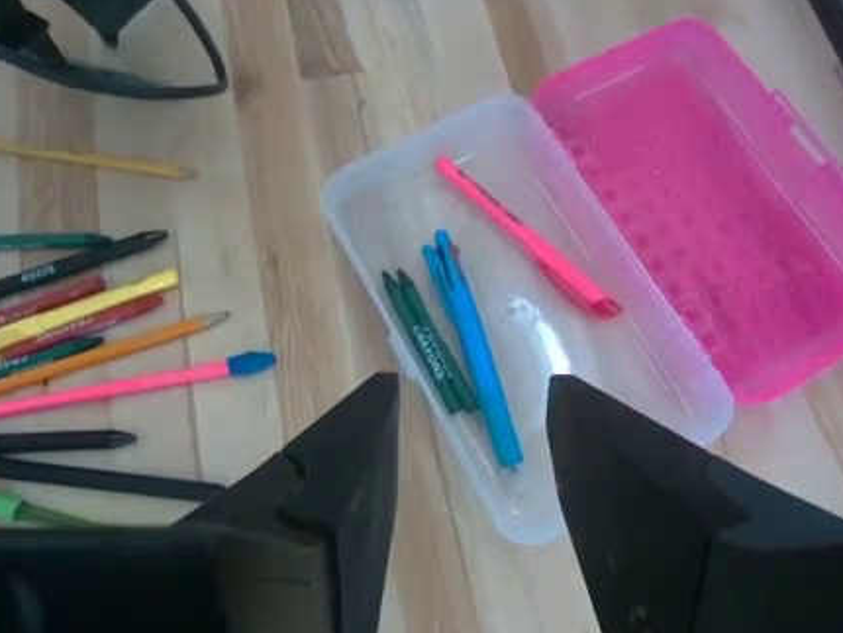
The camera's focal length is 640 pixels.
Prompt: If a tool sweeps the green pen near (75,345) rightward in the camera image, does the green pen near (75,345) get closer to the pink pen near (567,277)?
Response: yes

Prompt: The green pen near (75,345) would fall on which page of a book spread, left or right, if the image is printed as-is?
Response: left

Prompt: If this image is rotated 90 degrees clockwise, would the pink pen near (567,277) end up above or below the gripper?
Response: below

